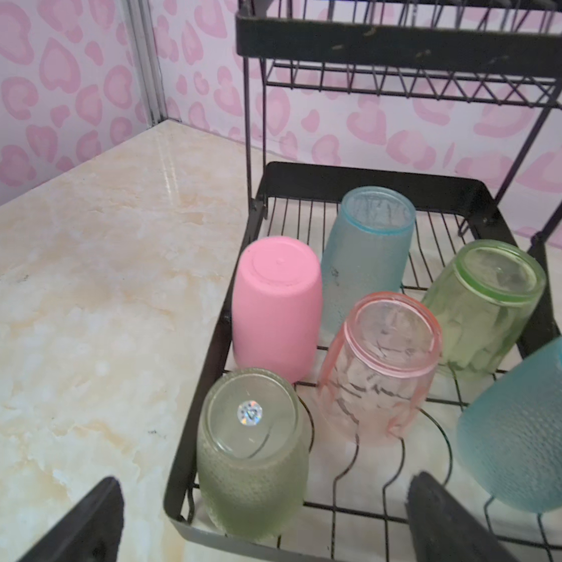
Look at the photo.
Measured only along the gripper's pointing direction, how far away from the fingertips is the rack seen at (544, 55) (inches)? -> Roughly 5.8in ahead of the tips.
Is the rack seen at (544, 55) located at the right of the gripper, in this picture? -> yes
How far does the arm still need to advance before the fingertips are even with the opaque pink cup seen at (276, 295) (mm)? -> Estimated 142mm.
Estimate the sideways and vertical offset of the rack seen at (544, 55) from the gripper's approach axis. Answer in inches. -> Move 5.7in to the right and 4.6in up.
